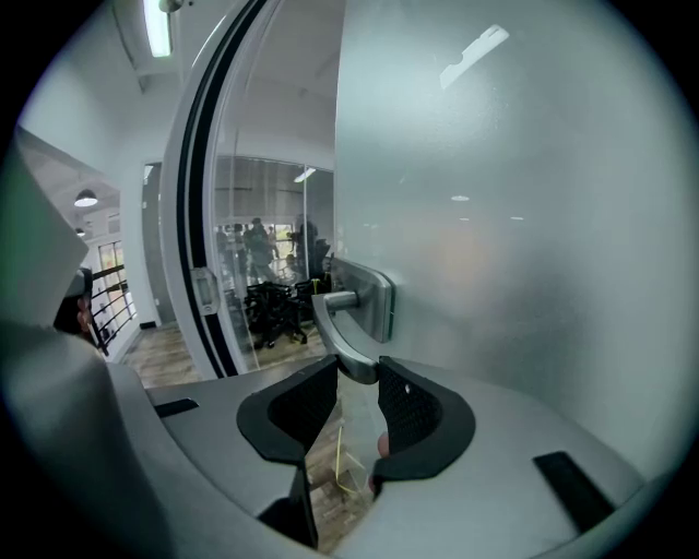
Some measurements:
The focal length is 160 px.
(1) What distance is point (283, 159) from the camera at, in centimetres? Digits only.
Solution: 215
(2) Would point (305, 318) be more than 130 cm from the camera in this shot? Return a boolean.
Solution: True
(3) Looking at this photo, what's the depth of point (253, 345), in centimetres? Digits only.
Solution: 154
